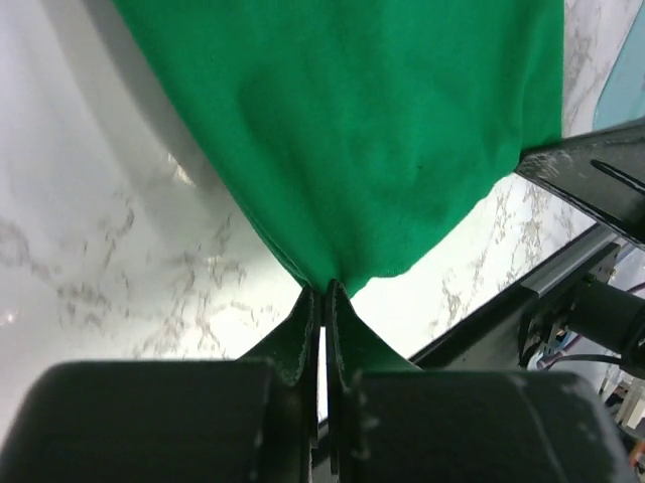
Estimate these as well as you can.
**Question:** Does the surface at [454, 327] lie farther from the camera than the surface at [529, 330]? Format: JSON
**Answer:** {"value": false}

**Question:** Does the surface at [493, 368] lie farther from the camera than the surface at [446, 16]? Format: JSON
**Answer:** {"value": true}

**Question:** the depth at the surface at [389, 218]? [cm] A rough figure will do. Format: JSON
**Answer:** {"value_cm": 18}

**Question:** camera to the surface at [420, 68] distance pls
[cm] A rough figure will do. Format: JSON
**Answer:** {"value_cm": 18}

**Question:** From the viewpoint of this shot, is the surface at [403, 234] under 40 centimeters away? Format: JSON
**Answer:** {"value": true}

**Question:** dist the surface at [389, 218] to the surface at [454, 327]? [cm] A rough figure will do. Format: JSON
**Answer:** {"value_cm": 16}

